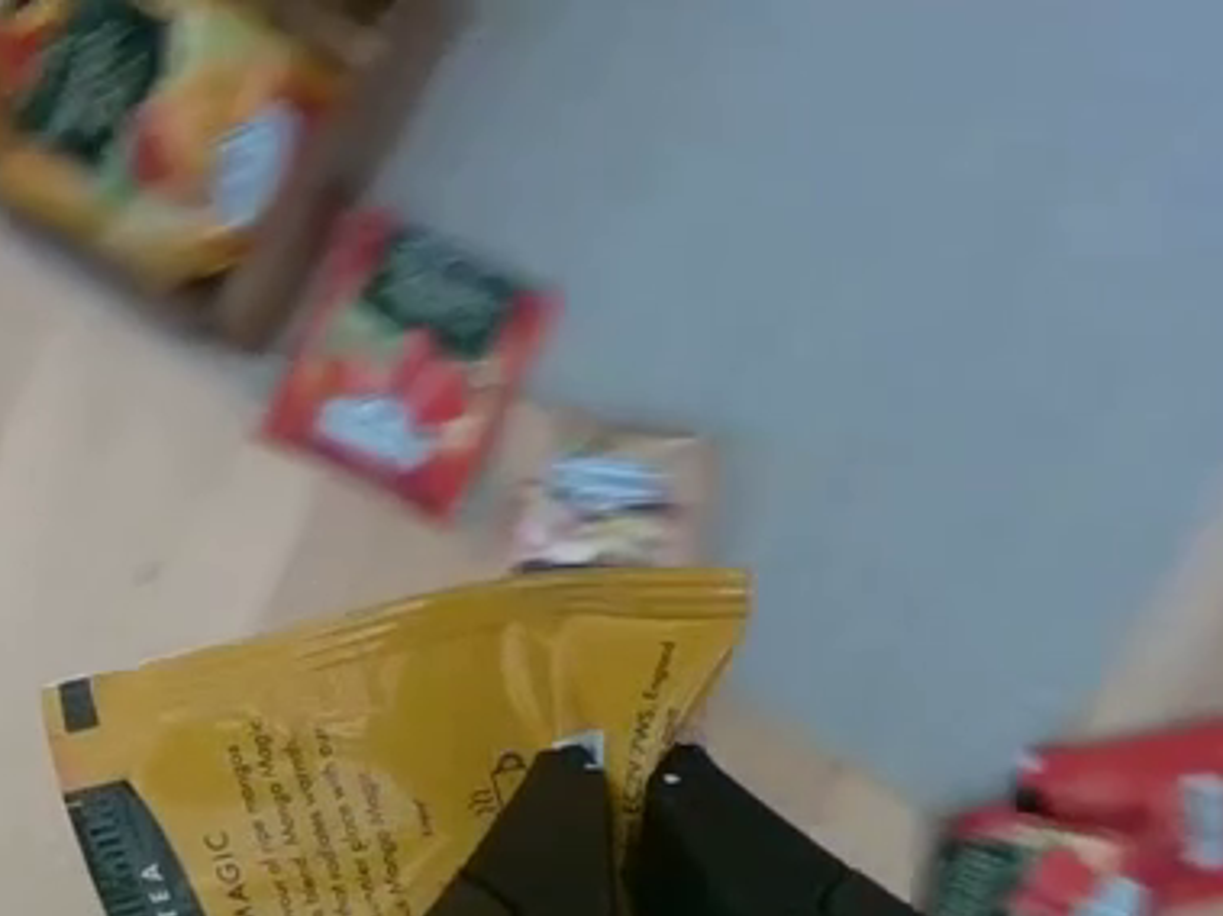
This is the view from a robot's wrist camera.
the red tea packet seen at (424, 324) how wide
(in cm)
About 6.4 cm.

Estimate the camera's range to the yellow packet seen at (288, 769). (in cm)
About 10.7 cm.

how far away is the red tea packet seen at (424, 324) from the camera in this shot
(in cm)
About 31.4 cm.

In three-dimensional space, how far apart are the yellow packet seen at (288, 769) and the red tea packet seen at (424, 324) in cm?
About 22.9 cm.

